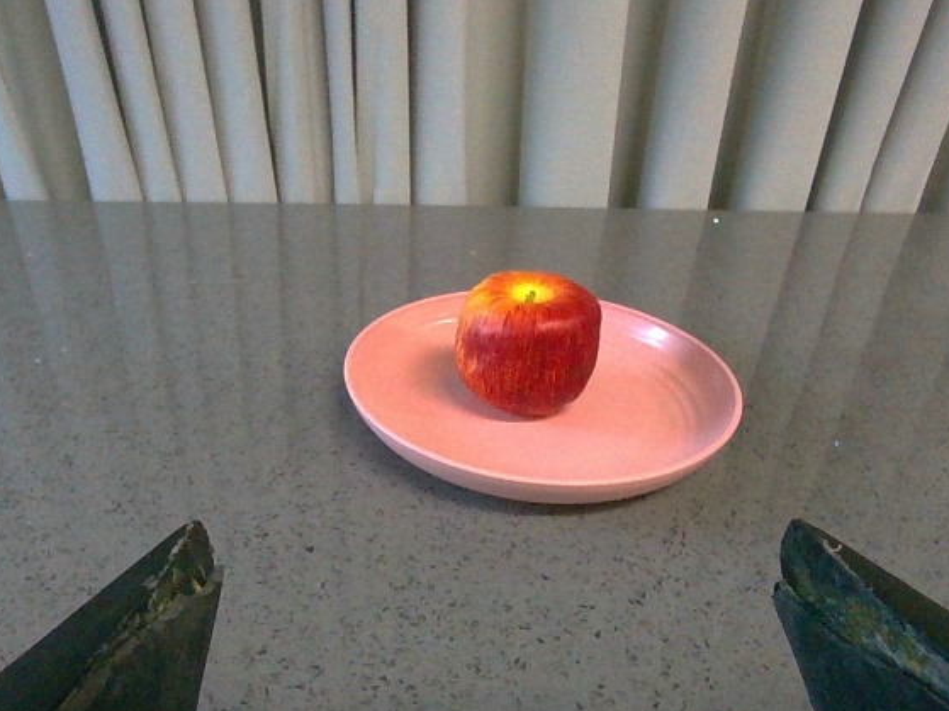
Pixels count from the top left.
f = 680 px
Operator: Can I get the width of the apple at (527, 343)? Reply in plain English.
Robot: I'd say 6.8 cm.
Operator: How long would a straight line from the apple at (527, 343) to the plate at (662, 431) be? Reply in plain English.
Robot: Straight line: 8.6 cm.
